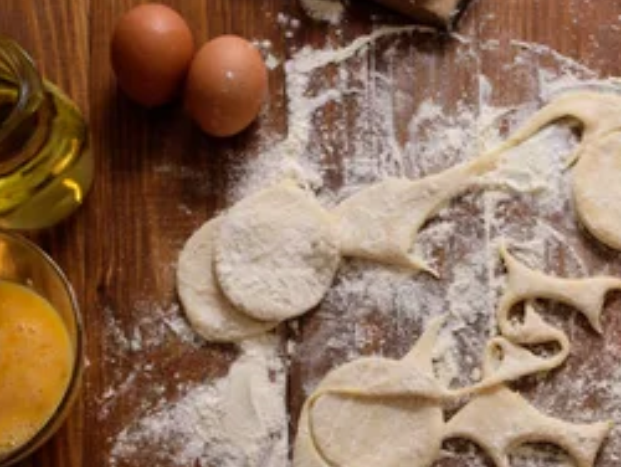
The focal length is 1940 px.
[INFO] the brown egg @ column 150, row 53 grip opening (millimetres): 41
